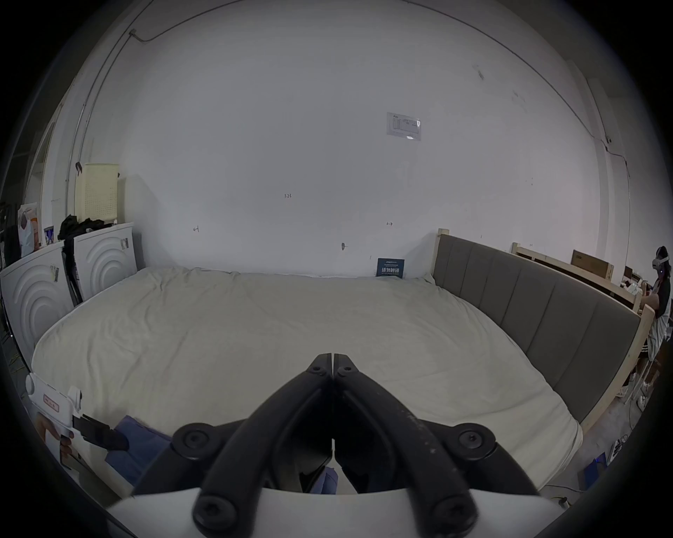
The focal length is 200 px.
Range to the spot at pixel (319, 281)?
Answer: 41.9 inches
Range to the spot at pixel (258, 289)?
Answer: 35.2 inches
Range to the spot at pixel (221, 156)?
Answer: 38.6 inches
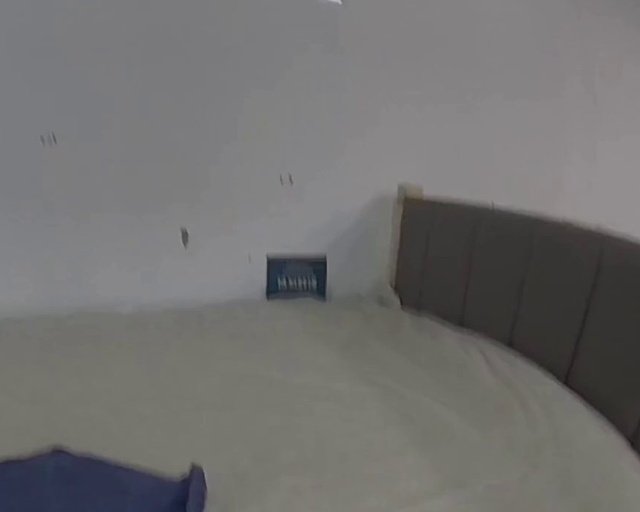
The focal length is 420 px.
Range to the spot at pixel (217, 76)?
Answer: 41.2 inches
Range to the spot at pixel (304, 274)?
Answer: 47.7 inches
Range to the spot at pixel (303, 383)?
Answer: 24.6 inches
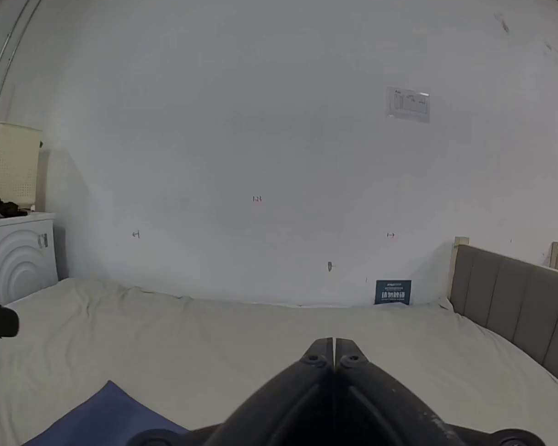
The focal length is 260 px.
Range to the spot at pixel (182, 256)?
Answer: 47.9 inches
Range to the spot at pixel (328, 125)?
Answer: 43.6 inches
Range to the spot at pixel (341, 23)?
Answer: 41.7 inches
